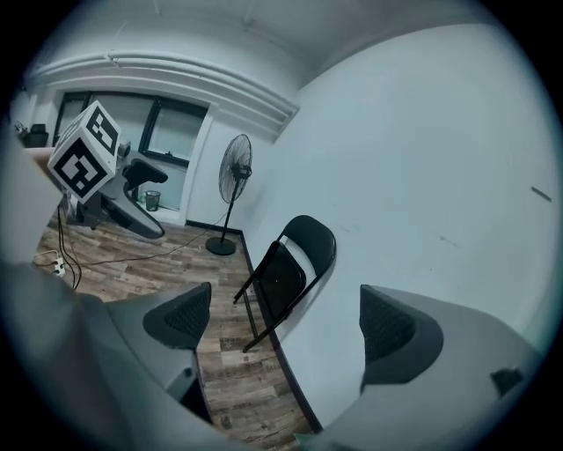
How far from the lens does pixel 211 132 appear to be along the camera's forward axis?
147.6 centimetres

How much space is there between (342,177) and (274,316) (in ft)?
2.947

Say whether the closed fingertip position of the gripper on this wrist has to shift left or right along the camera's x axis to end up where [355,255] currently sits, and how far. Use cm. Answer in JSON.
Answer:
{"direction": "right", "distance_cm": 32.6}

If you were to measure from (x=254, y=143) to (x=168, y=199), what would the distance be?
5.368ft

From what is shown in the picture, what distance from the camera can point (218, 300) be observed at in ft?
3.319

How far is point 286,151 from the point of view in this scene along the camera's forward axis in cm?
138.5

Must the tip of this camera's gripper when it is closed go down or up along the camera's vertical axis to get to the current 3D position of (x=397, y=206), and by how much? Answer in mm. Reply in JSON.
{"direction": "up", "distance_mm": 118}

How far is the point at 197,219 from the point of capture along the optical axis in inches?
73.95

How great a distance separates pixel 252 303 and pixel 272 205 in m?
0.994

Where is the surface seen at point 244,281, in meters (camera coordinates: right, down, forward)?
(-0.409, 0.630, 1.363)

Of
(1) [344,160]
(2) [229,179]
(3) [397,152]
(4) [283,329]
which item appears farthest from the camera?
(2) [229,179]

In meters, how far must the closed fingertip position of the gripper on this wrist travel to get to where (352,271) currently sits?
0.535

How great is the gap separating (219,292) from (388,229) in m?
1.340

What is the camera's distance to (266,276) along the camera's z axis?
36.24 inches

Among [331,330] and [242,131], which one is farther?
[242,131]

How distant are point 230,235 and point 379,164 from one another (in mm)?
2150

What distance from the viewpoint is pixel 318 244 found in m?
0.665

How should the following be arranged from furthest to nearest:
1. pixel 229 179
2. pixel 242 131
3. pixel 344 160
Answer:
pixel 242 131, pixel 229 179, pixel 344 160

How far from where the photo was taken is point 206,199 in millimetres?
1804

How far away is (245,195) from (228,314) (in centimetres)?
160.8

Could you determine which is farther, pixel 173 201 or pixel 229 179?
pixel 173 201

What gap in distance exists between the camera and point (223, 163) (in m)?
1.344

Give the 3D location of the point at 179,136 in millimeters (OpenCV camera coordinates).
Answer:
(-1515, -1311, 1480)

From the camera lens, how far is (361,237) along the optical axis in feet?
1.686

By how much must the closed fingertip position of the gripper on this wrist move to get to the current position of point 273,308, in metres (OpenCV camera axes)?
(-0.045, 0.482, 0.649)

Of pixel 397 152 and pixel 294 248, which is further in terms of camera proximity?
pixel 294 248

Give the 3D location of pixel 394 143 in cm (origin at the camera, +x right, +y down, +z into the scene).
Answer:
(49.8, -35.6, 42.5)
